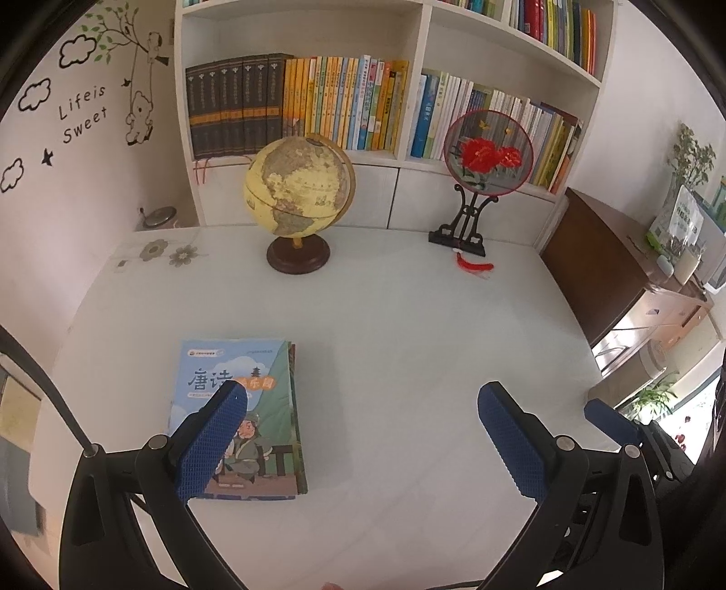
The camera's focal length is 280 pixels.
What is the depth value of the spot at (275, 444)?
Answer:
28.9 cm.
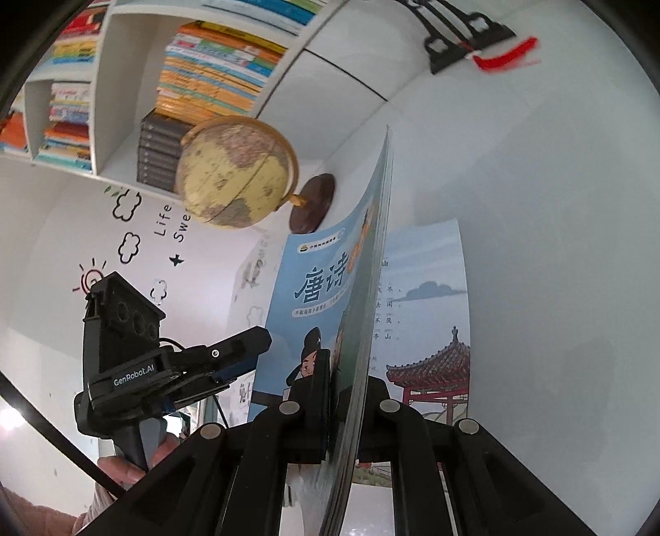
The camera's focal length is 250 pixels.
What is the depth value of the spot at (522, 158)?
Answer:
14.1 cm.
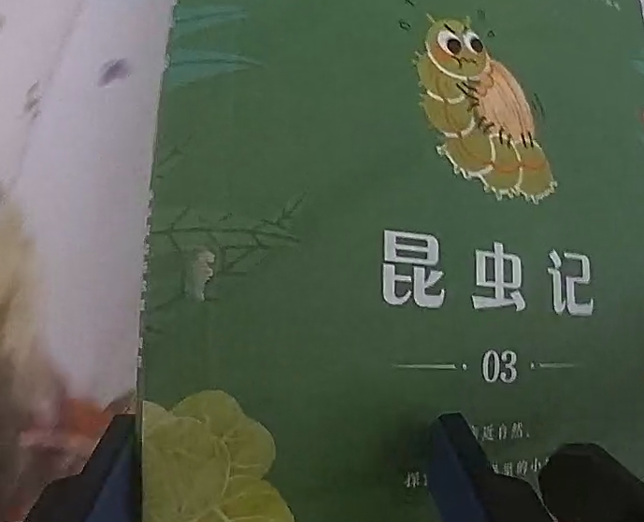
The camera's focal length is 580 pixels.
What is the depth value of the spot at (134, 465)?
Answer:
10.1 cm.
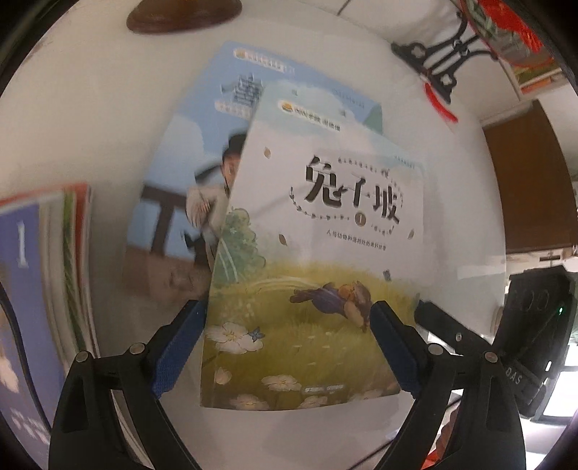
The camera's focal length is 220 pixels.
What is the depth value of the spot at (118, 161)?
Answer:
10.8 cm.
